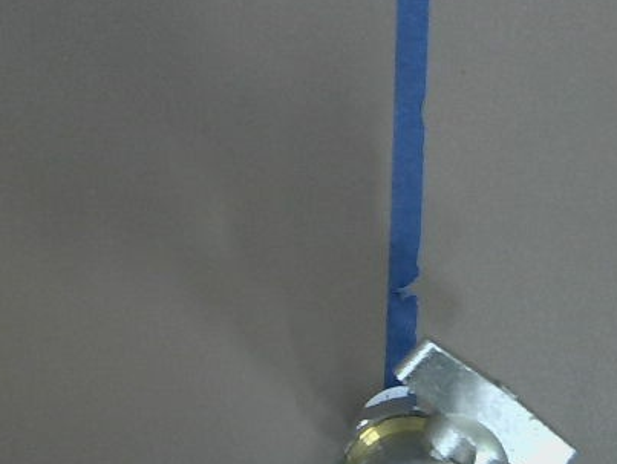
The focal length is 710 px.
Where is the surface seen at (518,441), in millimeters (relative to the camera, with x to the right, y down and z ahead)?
(55, 55, 185)

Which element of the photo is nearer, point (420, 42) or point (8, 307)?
point (420, 42)

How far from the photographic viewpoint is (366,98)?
0.715ft

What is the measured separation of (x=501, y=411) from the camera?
7.24 inches

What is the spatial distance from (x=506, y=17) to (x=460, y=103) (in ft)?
0.097

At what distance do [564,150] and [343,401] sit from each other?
0.108m

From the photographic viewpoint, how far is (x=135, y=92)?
0.731ft

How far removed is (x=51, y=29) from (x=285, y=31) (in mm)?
72

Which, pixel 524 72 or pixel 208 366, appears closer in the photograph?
pixel 524 72

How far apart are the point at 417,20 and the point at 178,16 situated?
7.3 cm

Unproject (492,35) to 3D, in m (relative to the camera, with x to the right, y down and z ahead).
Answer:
(0.056, -0.060, 0.211)

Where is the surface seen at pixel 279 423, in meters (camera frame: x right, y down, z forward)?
(-0.009, 0.063, 0.240)

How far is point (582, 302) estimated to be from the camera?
0.738 feet

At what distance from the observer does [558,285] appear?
0.737 feet

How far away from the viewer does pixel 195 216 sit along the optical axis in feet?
0.751

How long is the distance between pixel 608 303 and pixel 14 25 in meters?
0.206

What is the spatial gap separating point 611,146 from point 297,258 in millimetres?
105

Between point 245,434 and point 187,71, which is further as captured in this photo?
point 245,434

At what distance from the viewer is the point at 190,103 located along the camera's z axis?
0.729ft

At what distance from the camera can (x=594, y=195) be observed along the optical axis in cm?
21.8

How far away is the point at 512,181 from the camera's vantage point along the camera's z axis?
21.9cm
